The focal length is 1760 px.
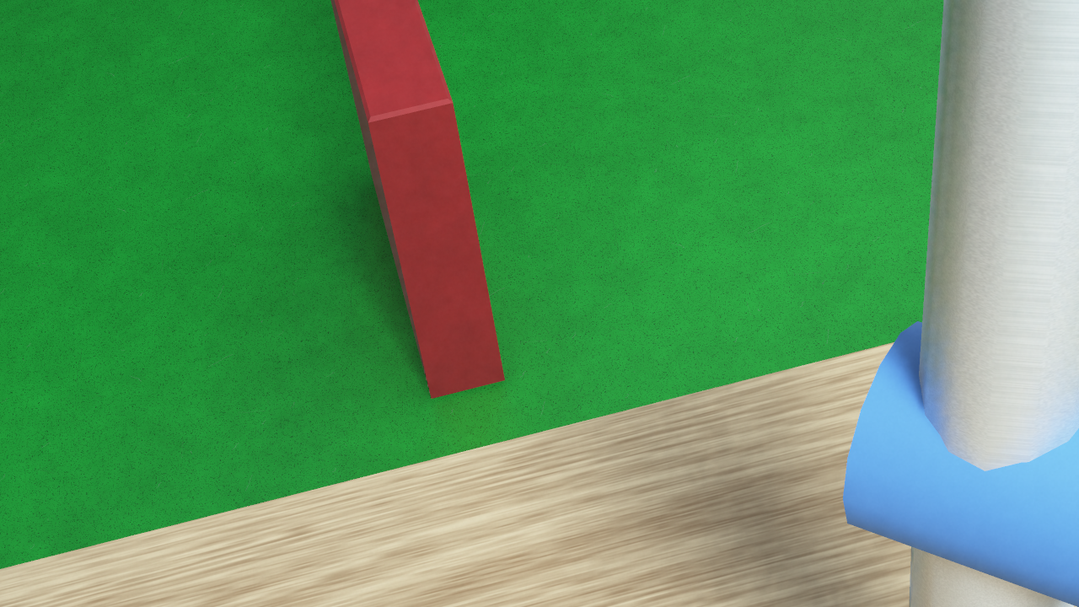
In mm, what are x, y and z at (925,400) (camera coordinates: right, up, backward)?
(99, -25, -454)

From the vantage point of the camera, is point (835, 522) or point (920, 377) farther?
point (835, 522)

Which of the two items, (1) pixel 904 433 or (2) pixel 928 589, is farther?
(2) pixel 928 589

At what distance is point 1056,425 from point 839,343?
5.446 ft

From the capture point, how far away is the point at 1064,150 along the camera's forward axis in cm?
38.3

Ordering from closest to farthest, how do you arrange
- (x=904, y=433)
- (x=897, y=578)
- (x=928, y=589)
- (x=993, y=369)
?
(x=993, y=369) < (x=904, y=433) < (x=928, y=589) < (x=897, y=578)

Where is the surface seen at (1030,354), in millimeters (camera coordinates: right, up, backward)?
(117, -12, -420)

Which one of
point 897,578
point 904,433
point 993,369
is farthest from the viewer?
point 897,578

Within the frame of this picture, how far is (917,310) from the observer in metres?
2.10

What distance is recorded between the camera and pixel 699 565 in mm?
697

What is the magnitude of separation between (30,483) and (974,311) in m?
1.80

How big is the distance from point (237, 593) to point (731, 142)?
1749mm

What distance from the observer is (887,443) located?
459mm

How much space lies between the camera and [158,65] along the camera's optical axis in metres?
2.70

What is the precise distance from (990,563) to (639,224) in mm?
1835

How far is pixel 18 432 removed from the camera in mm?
2137

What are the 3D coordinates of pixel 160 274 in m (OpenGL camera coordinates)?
(-0.500, 0.038, -2.327)

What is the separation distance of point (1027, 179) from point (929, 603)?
15.4cm

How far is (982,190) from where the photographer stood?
39.7cm

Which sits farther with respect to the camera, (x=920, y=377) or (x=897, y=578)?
(x=897, y=578)

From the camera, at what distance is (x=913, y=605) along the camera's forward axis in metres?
0.51

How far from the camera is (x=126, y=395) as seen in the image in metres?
2.16

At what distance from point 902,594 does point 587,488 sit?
13.7cm
